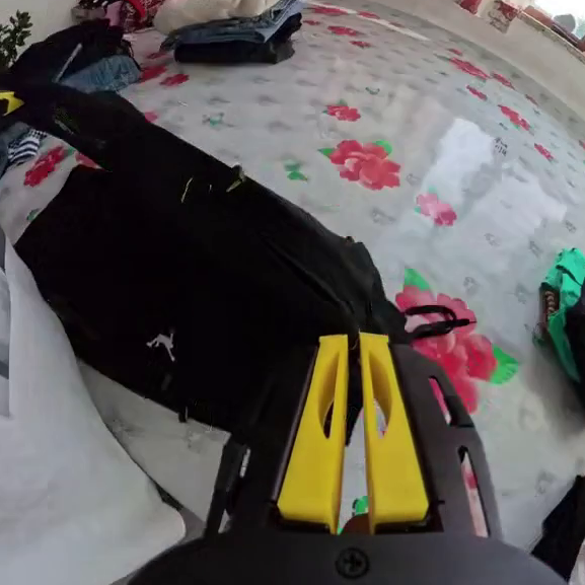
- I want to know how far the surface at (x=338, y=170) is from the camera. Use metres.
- approx. 0.457 m
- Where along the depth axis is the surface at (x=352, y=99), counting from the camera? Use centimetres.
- approx. 57.2 cm
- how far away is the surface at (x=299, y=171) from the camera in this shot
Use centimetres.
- approx. 45.0 cm
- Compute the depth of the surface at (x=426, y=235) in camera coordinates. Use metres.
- approx. 0.411 m
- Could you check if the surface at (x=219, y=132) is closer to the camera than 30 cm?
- no
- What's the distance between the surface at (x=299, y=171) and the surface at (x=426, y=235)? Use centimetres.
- approx. 22.6 cm
